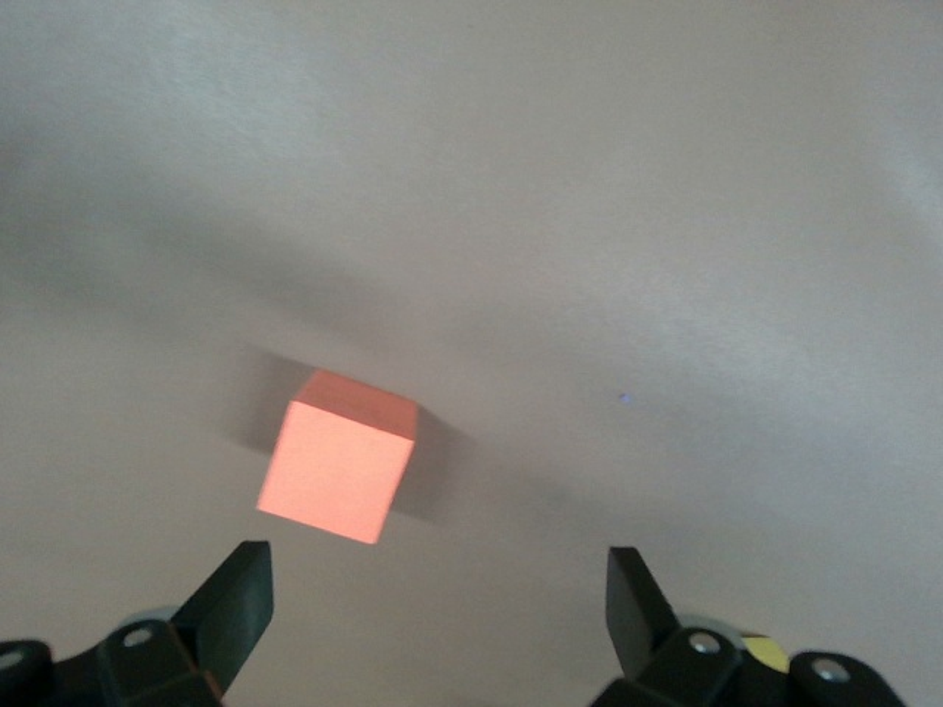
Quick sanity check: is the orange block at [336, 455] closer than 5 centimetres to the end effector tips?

nope

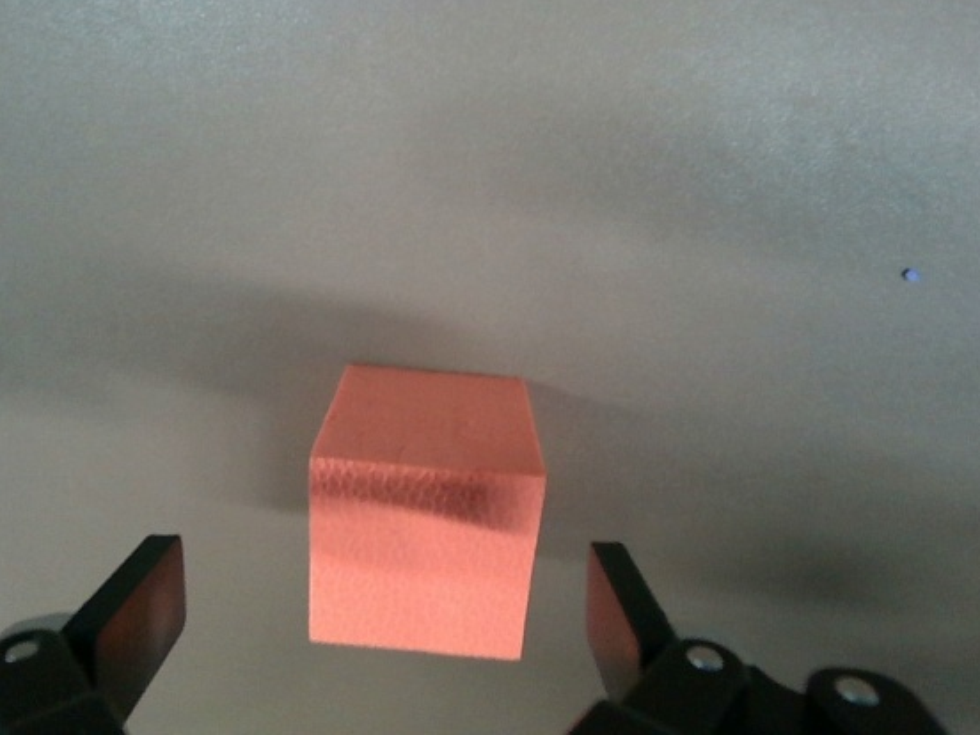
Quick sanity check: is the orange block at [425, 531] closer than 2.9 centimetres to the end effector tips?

yep

